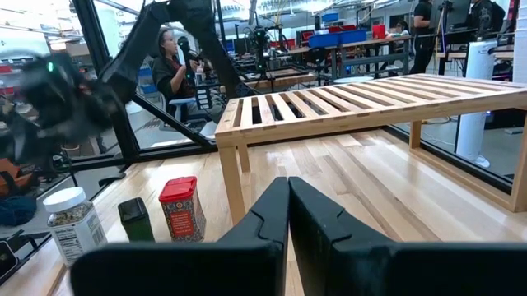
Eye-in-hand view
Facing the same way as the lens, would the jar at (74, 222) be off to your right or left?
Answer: left
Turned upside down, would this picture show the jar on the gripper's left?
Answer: no
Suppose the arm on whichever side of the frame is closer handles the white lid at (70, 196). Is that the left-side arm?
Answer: yes
